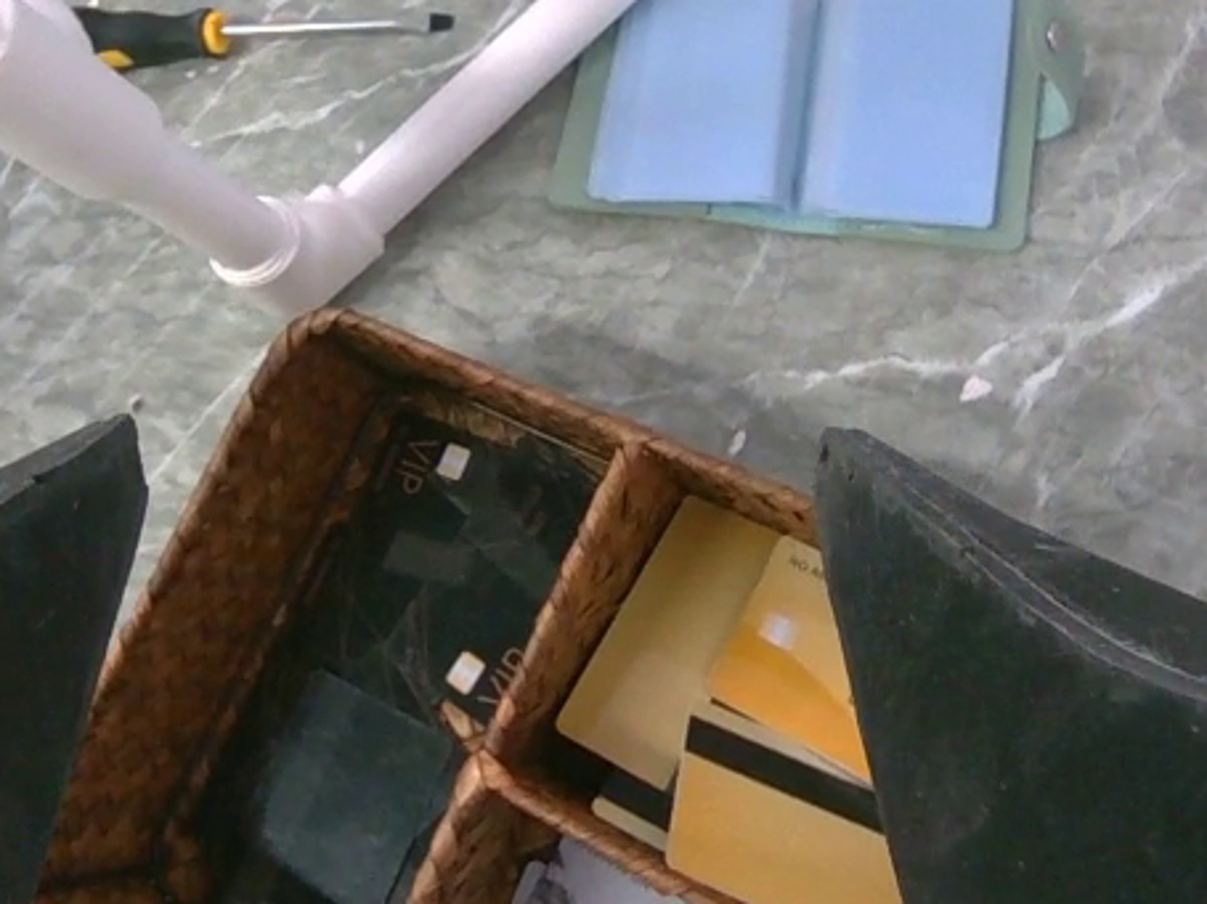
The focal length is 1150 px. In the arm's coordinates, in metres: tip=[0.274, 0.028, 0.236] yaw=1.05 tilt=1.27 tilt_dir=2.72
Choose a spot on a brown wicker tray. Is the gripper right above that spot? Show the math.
Brown wicker tray: pixel (126, 873)
Where the gripper would land: (704, 627)
Gap right in the image ≈ -0.183 m
Gap up in the image ≈ -0.071 m
Image right, in the arm's axes = (cos(yaw), sin(yaw)) = (cos(1.05), sin(1.05)) = (0.498, 0.867)
Image up, in the arm's axes = (-sin(yaw), cos(yaw)) = (-0.867, 0.498)
Move = gap right · image right + gap up · image up = -0.183 · (0.498, 0.867) + (-0.071) · (-0.867, 0.498) = (-0.030, -0.194) m
Target = tip + move = (0.274, 0.028) + (-0.030, -0.194) = (0.244, -0.166) m
Distance to move = √((-0.030)² + (-0.194)²) = 0.196 m
Lined up (within 0.02 m)? 0.196 ≥ 0.02, so no
